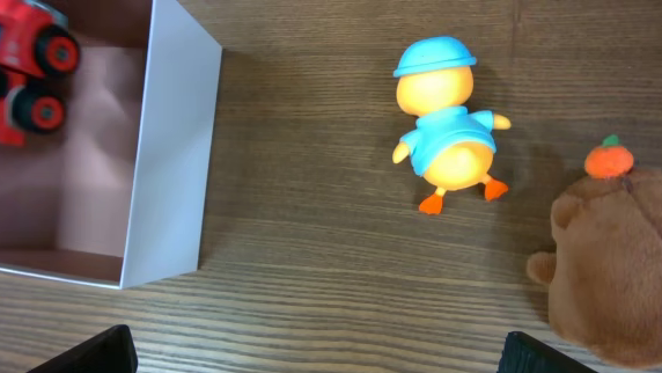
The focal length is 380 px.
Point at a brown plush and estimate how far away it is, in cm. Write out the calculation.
Location: (619, 272)
Endpoints: (612, 178), (612, 363)
Size in pixels = 363 - 178 = 185 px
Actual size ~ 10.2 cm
Distance from the camera = focal length * actual size / size in pixels = 380 * 10.2 / 185 = 21.0 cm
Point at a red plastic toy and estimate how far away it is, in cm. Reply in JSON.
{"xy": [17, 46], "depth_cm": 24.6}
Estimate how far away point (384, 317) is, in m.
0.283
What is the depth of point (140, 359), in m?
0.318
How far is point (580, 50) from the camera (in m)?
0.266
